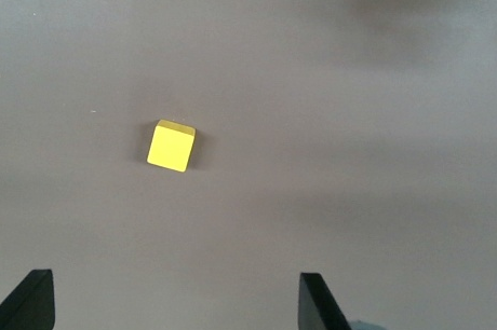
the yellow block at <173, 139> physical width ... 5 centimeters.
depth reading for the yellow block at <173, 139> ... 52 centimeters.
